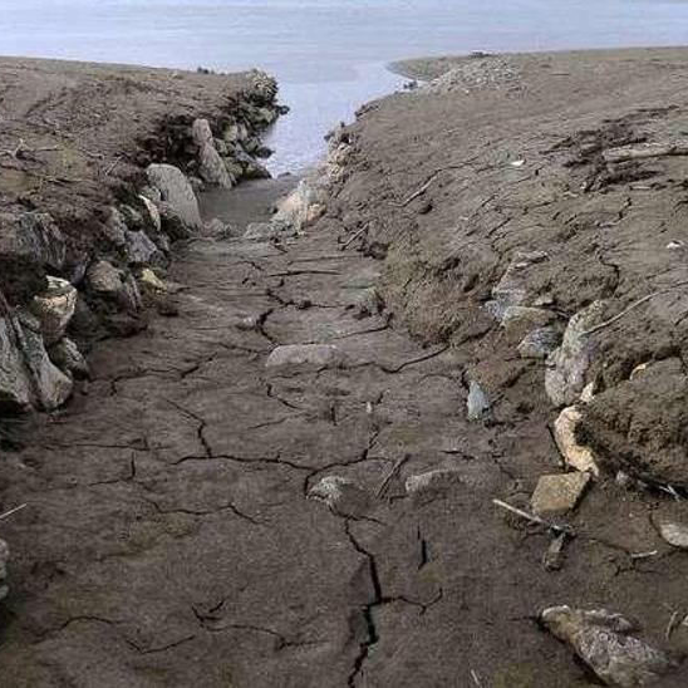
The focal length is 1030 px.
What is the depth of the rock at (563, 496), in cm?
430.5
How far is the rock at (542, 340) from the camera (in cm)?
552.0
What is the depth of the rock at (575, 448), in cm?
464.8
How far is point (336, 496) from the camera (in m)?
4.531
